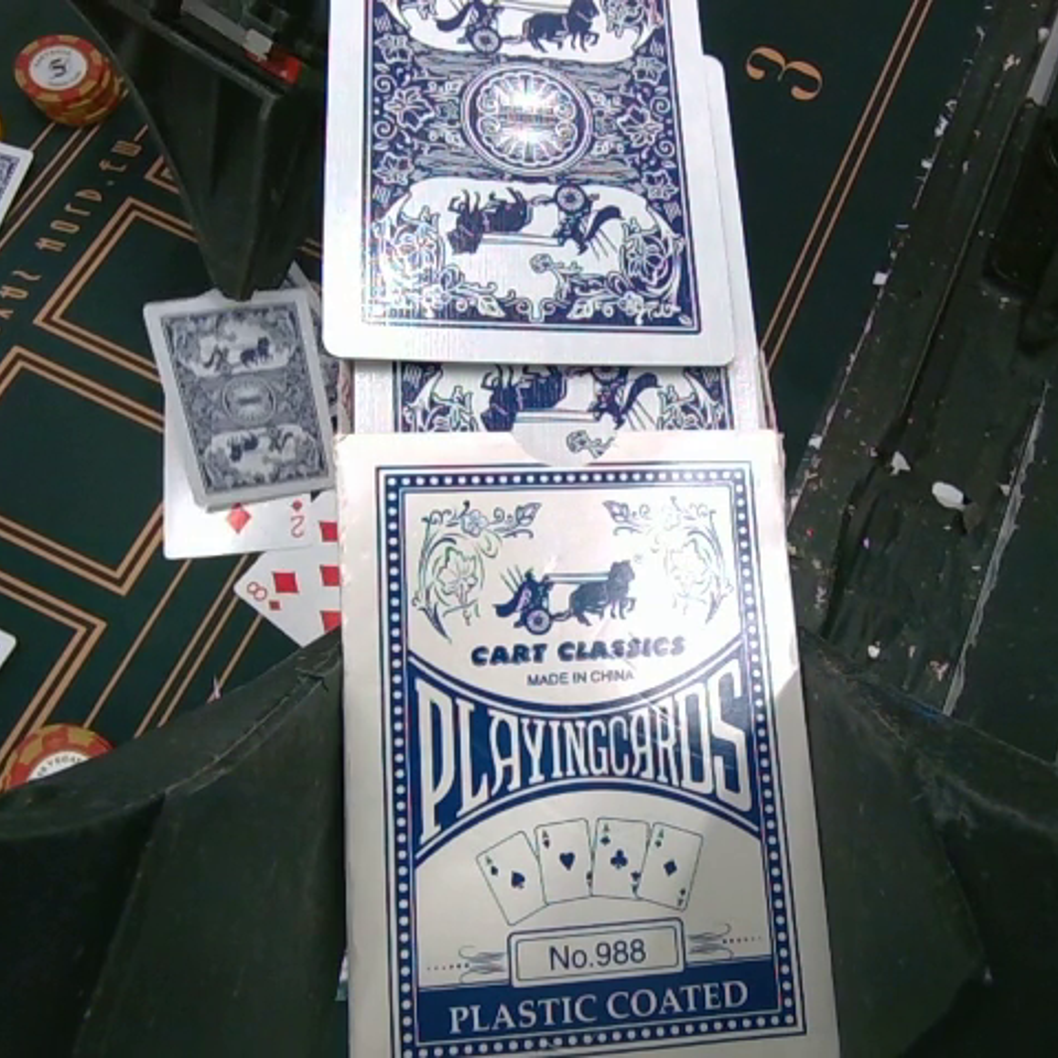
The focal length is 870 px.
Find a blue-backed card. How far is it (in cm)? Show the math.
Pixel: (525, 188)
Edge pixels: (329, 182), (715, 182)
Span in pixels = 715 - 329 = 386 px
Physical span ≈ 6.2 cm
Depth = focal length * physical span / span in pixels = 870 * 6.2 / 386 = 14.0 cm
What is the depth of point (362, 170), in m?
0.13
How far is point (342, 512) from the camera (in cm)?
11.9
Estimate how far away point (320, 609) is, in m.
0.38
